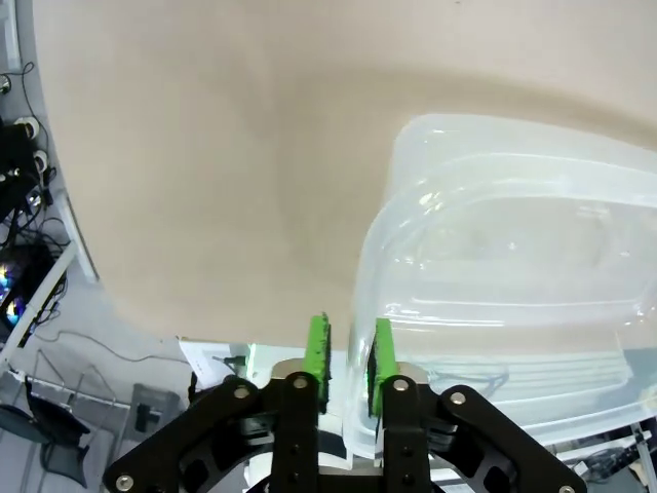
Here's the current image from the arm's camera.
Input: What's the z-distance of the spot at (x=82, y=44) from the camera, in m?
Output: 0.148 metres
Input: What's the depth of the spot at (x=97, y=320) in this frame, in m?
Output: 1.820 metres
Input: Which lies at the greater depth: the spot at (x=147, y=100) or the spot at (x=605, y=267)?
Output: the spot at (x=605, y=267)
